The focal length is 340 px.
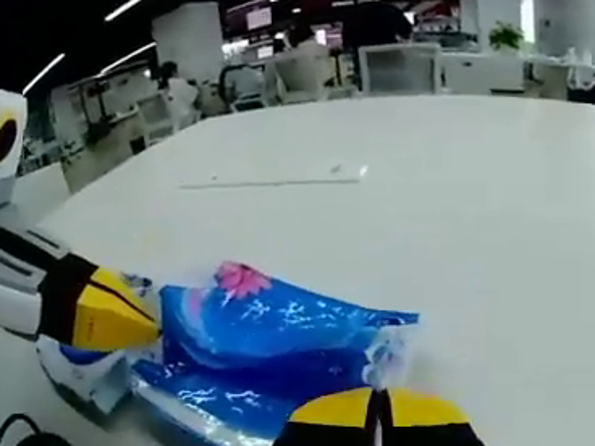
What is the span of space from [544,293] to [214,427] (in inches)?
8.54

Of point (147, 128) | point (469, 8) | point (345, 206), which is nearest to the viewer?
point (345, 206)

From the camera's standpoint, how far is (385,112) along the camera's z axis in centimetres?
71.0

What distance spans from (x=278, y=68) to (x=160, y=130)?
1397 mm

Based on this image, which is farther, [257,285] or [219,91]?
[219,91]

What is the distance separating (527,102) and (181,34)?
6.070 metres

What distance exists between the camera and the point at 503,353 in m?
0.155

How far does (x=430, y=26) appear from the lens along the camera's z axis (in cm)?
462.6

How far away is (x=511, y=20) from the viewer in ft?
12.404

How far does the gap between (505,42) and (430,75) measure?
1.793 m

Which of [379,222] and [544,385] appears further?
[379,222]

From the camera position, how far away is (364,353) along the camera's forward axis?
0.123 m

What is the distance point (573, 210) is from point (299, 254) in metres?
0.267

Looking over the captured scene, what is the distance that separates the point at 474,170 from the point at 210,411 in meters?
0.375

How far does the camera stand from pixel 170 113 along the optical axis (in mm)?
2973

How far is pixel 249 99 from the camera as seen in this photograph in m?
3.079

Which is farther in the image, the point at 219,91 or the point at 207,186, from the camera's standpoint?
the point at 219,91

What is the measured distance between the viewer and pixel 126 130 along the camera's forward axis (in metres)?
4.668

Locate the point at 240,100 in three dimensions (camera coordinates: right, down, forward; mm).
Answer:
(-583, -1147, 3079)

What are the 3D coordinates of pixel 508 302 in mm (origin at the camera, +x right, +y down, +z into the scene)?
(134, 52, 185)

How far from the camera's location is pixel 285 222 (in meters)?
0.348

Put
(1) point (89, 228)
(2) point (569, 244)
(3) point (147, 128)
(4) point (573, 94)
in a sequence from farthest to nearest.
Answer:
(3) point (147, 128), (4) point (573, 94), (1) point (89, 228), (2) point (569, 244)

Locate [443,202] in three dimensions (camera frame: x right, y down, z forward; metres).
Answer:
(0.144, -0.021, 0.316)
